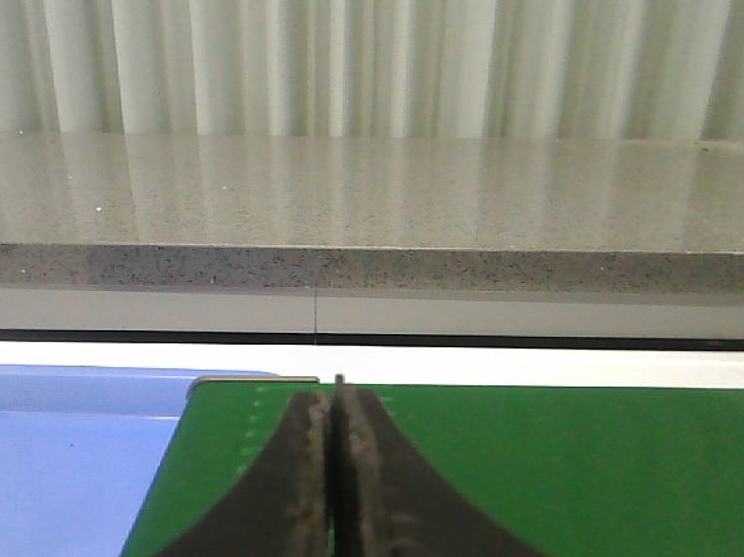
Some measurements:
> Is the blue tray at (26, 471) on the left or right of the gripper as seen in the photo? Tell me briefly.
Left, that's it.
> would 50 centimeters of forward travel leave the gripper short of the blue tray at (26, 471)
nope
